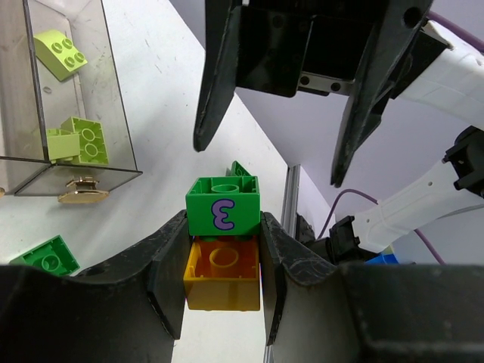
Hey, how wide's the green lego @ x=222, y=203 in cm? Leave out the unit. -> 3
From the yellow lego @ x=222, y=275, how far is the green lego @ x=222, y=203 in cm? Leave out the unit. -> 3
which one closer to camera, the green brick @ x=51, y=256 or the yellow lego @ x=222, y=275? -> yellow lego
